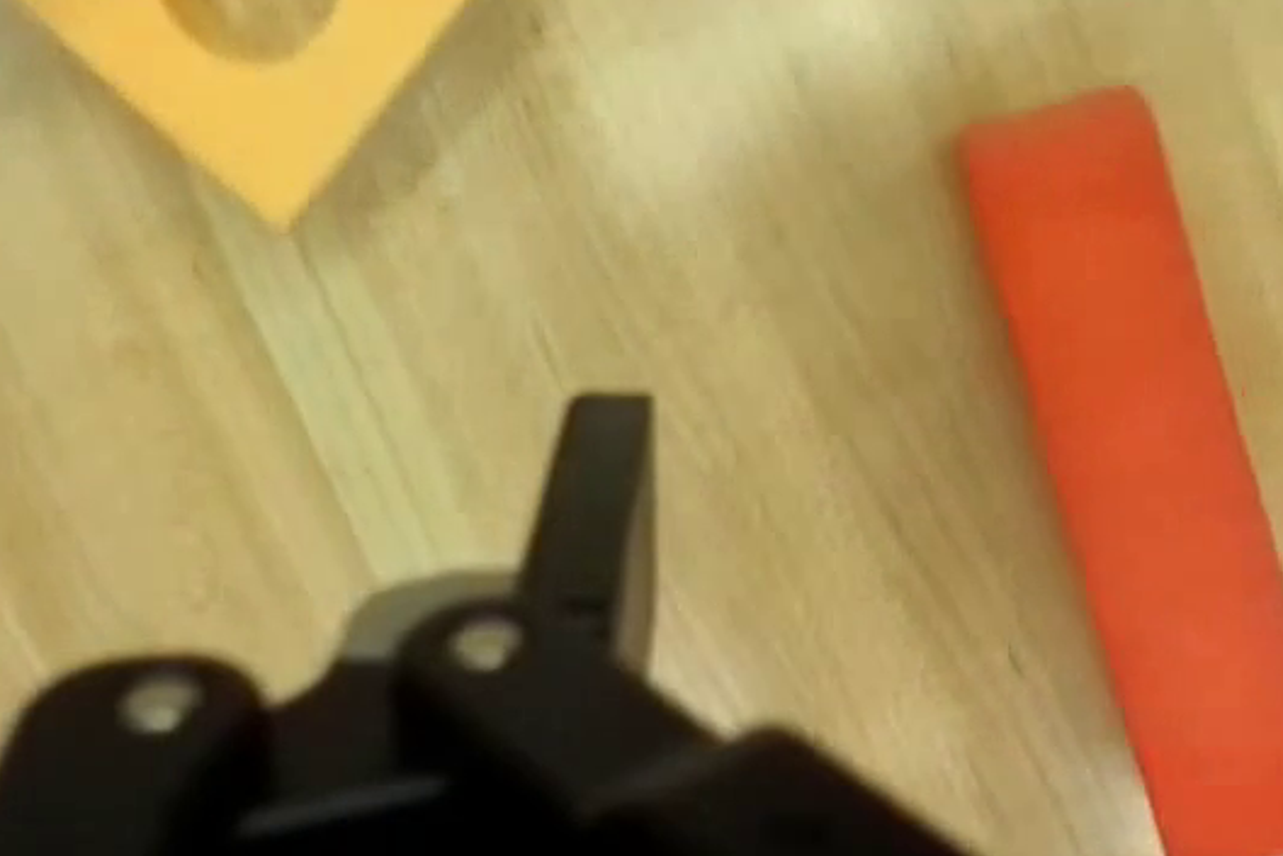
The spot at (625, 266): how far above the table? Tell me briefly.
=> Measured up from the table, the spot at (625, 266) is at 0.0 centimetres.
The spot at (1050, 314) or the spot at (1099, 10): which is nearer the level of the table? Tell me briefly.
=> Of the spot at (1050, 314) and the spot at (1099, 10), the spot at (1099, 10) is lower.
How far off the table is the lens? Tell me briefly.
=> The lens's height over the table is 36.9 centimetres.
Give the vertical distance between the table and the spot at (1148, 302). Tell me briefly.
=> The spot at (1148, 302) is 3.8 centimetres above the table.
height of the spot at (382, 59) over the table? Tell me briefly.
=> Relative to the table, the height of the spot at (382, 59) is 2.8 centimetres.
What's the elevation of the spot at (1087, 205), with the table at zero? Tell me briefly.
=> Measured up from the table, the spot at (1087, 205) is at 3.8 centimetres.
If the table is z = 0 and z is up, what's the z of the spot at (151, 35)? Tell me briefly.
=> Measured up from the table, the spot at (151, 35) is at 2.6 centimetres.
